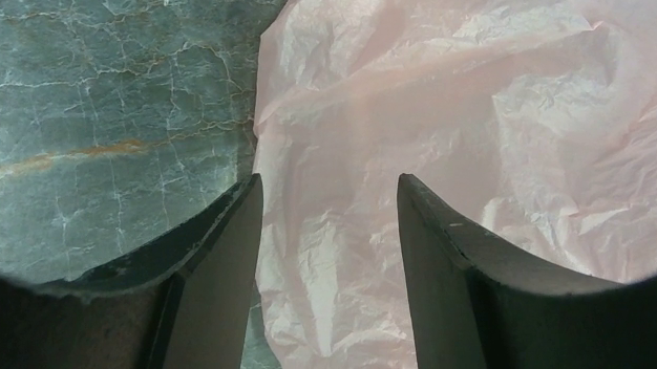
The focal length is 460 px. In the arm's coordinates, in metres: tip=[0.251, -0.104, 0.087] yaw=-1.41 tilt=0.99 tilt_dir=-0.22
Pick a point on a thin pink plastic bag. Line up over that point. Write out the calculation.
Thin pink plastic bag: at (518, 55)
Where the gripper would land: (254, 170)
Error right in the image ~ 0.089 m
Error up in the image ~ 0.050 m
Image right, in the arm's axes = (cos(yaw), sin(yaw)) = (cos(-1.41), sin(-1.41)) = (0.160, -0.987)
Image up, in the arm's axes = (-sin(yaw), cos(yaw)) = (0.987, 0.160)
Move = error right * image right + error up * image up = 0.089 * (0.160, -0.987) + 0.050 * (0.987, 0.160) = (0.064, -0.080) m
Goal = tip + move = (0.251, -0.104) + (0.064, -0.080) = (0.315, -0.184) m
Distance to move = sqrt(0.064**2 + (-0.080)**2) = 0.102 m
Lined up before moving (within 0.02 m)? 0.102 >= 0.02, so no
